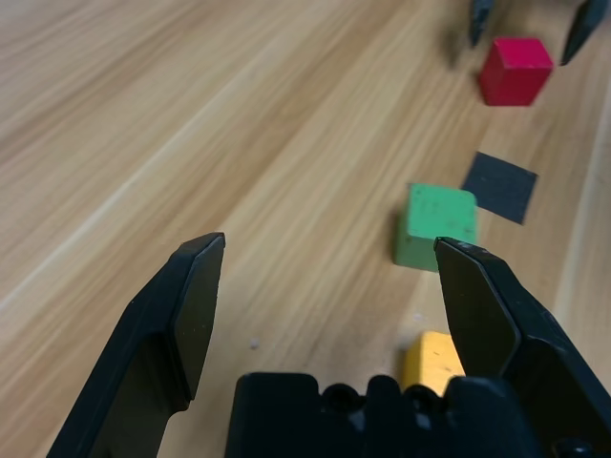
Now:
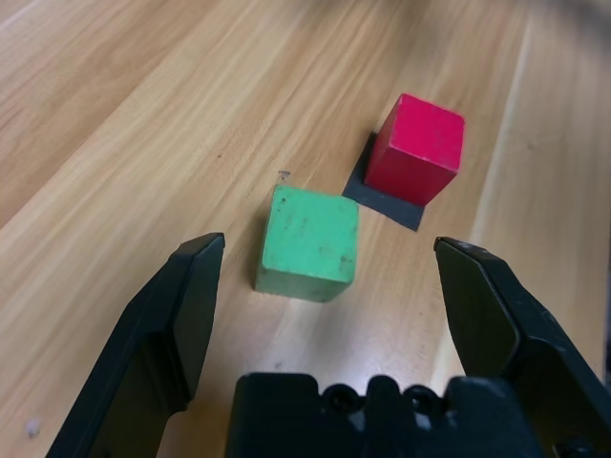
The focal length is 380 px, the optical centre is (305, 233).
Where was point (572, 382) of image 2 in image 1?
on the gripper
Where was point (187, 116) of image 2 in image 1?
[334, 148]
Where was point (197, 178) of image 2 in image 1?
[345, 189]
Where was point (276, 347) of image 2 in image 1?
[414, 303]
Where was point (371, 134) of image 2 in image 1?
[476, 152]
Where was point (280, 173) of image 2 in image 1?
[406, 184]
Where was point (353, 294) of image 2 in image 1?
hidden
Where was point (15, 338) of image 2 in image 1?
[238, 287]
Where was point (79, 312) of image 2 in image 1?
[275, 274]
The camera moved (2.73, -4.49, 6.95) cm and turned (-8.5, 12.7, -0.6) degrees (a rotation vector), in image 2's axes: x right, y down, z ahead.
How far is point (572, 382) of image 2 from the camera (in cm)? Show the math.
Match in image 1: it moves with the camera, so can't triangulate
Depth by eye ≈ 6.9 cm
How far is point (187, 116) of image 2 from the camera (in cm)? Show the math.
Match in image 1: (334, 148)
Lens distortion: small
Without the rotation = (334, 148) rotated by (8.5, -12.7, 0.6) degrees = (250, 85)
Parallax in x = 250 - 187 = 63 px
Pixels from centre = 250 - 305 = -55 px
Depth = (focal length * move right - pixels from centre * move ahead) / parallax = (380 * 2.73 - (-55) * 6.95) / 63 = (1037.4 - (-382.25)) / 63 = 1419.65 / 63 = 22.5 cm
